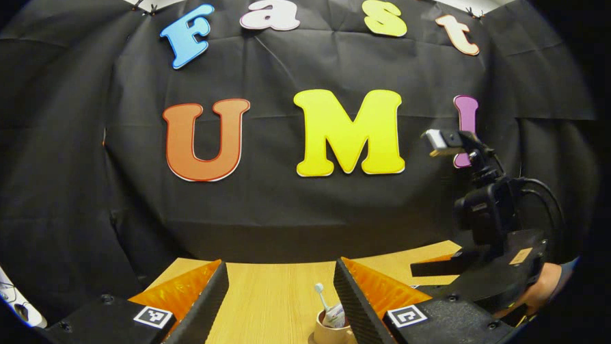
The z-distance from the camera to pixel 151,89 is 22.9 in.
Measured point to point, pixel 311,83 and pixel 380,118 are 9.6 in apart.
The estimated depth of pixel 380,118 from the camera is 24.8 in.
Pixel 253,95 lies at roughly 24.3 in from the camera.
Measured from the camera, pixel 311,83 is 24.5 in away.
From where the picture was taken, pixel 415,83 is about 24.6 in away.
